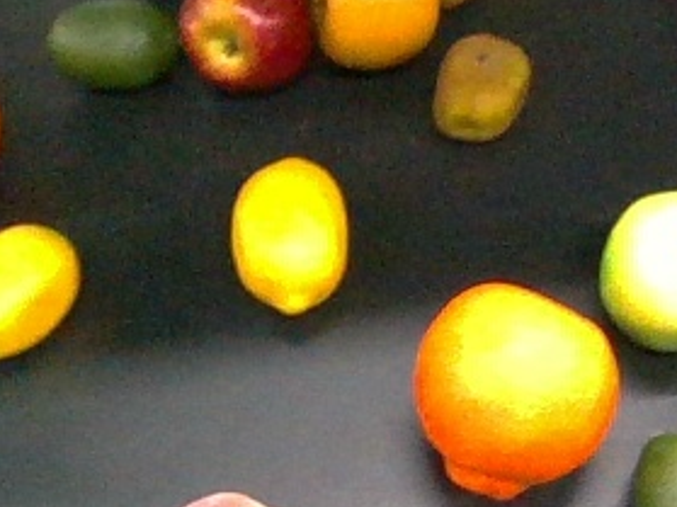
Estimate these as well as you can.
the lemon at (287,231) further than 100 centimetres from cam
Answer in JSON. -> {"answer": false}
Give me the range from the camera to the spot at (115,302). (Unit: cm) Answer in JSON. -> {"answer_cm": 56.0}
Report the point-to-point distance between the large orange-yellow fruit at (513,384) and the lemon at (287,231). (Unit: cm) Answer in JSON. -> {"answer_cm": 15.9}
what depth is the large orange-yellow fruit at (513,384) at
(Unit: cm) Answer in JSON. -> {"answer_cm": 41.5}
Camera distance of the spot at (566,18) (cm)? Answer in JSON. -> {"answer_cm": 66.6}
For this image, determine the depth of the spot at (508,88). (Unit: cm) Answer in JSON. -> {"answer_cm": 58.4}
